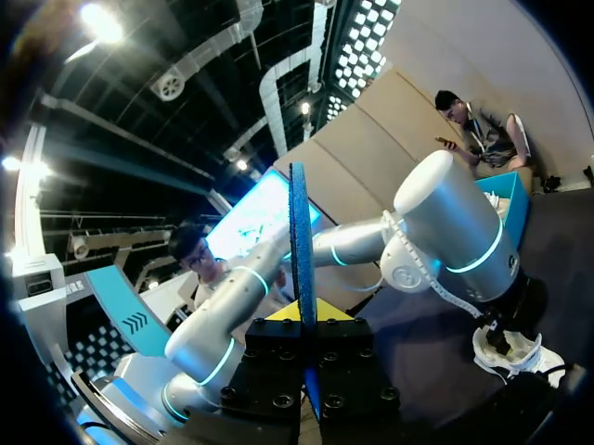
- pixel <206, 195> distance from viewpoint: 5.57 m
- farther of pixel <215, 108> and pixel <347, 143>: pixel <215, 108>
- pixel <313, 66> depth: 3.96 m
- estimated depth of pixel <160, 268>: 5.55 m
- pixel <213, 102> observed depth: 3.50 m
